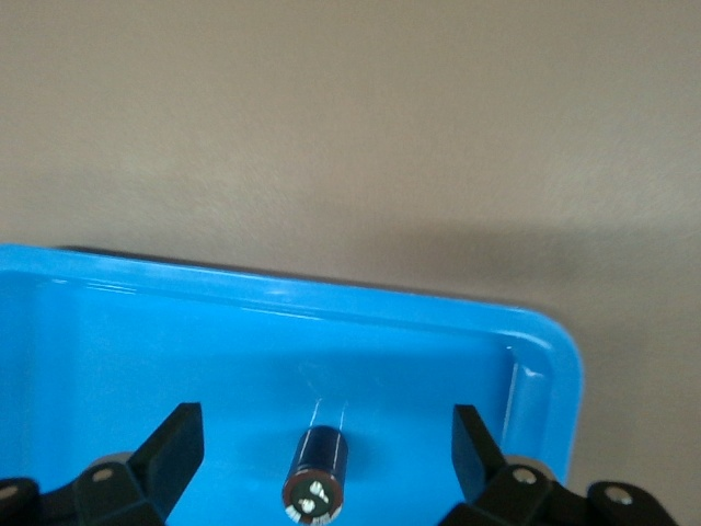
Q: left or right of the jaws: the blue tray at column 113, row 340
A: left
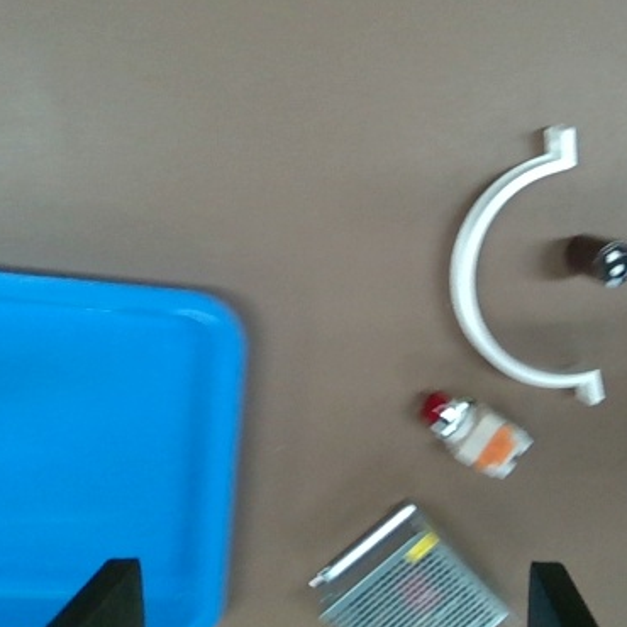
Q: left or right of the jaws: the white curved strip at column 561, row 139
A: right
